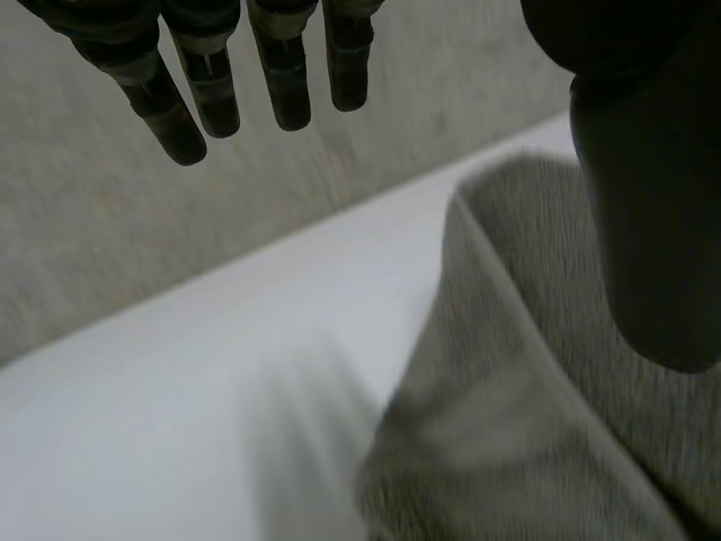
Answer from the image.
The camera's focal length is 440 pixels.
Q1. Where along the depth axis is pixel (230, 151), counting from the camera (mm)?
A1. 617mm.

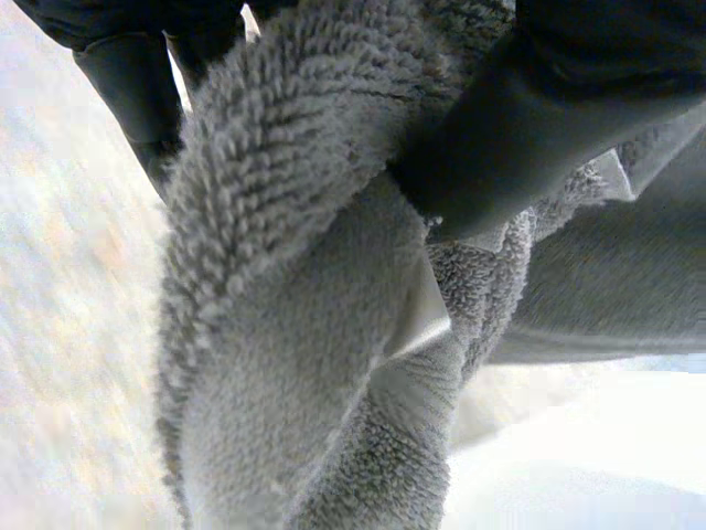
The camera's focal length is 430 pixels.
Q2. Where along the depth axis is pixel (22, 165), counting from the camera (mm)?
A2. 494mm.

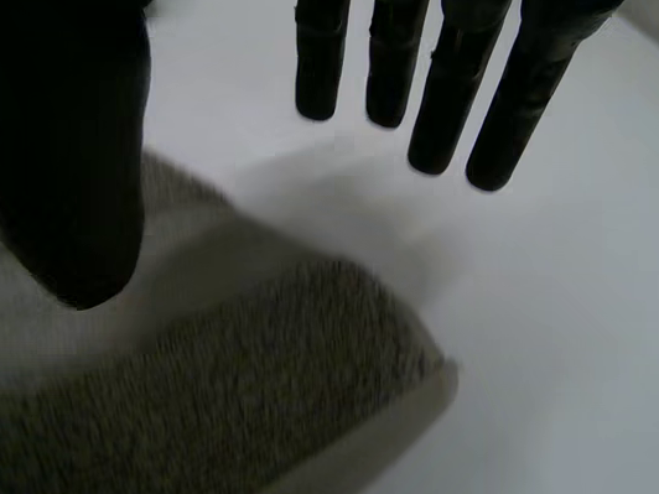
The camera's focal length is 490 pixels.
Q3. Where along the depth axis is pixel (235, 34), counting from the camera (mm)?
A3. 265mm.

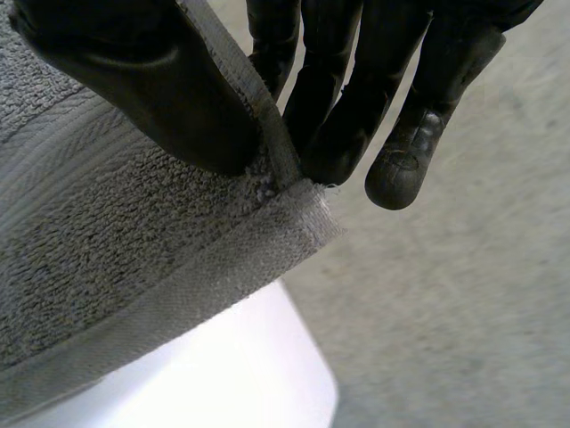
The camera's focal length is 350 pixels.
Q4. Where along the depth axis is pixel (253, 318), counting from the camera (mm)?
A4. 602mm.

